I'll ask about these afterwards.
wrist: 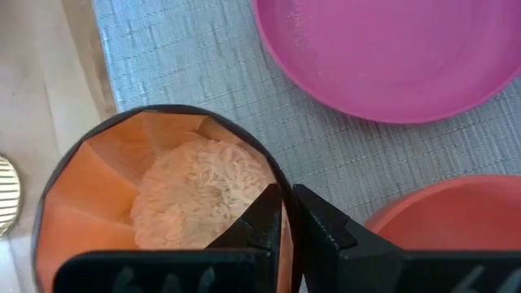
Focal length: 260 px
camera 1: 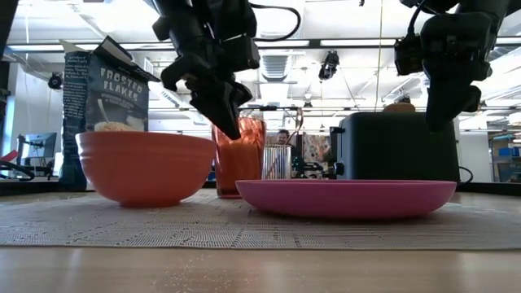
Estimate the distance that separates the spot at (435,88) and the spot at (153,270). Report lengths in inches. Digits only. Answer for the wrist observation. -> 8.2
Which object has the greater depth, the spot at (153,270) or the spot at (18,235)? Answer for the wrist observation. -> spot at (18,235)
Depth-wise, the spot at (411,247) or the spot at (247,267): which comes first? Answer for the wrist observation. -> spot at (247,267)
